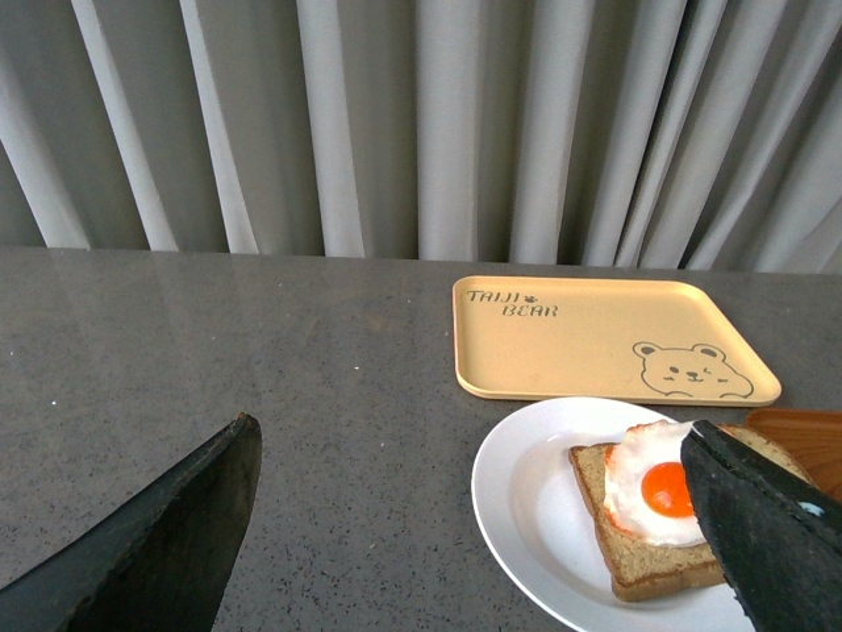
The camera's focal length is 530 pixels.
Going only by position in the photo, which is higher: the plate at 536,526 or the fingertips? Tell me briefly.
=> In the photo, the fingertips appear higher than the plate at 536,526.
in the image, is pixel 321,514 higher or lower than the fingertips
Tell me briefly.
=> In the image, pixel 321,514 appears lower than the fingertips.
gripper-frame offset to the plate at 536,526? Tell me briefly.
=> 73 mm right, 237 mm down and 170 mm forward to reach the plate at 536,526.
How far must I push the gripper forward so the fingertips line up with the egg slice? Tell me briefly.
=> 150 mm from the fingertips.
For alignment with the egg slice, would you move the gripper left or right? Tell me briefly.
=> Easy: right.
